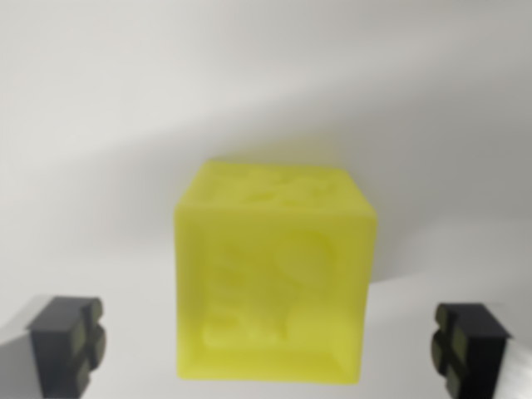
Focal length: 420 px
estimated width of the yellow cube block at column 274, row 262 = 0.053 m.
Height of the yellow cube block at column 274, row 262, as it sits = 0.054 m.
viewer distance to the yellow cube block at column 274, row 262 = 0.114 m.
